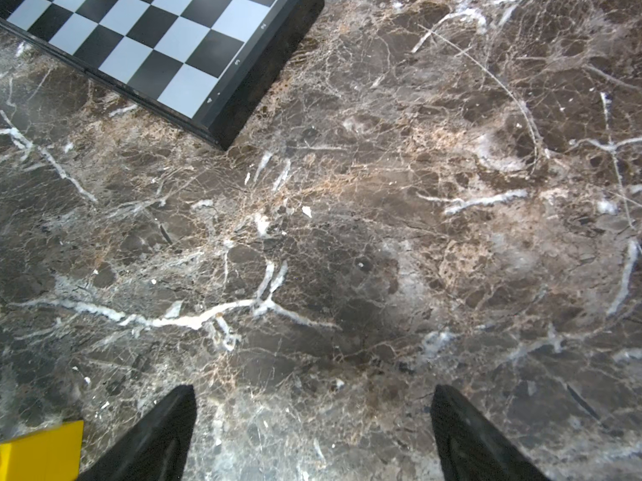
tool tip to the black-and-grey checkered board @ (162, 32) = 25.1 cm
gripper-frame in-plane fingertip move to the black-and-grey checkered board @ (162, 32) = 11.3 cm to the left, then 12.0 cm up
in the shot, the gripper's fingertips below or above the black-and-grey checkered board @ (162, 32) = below
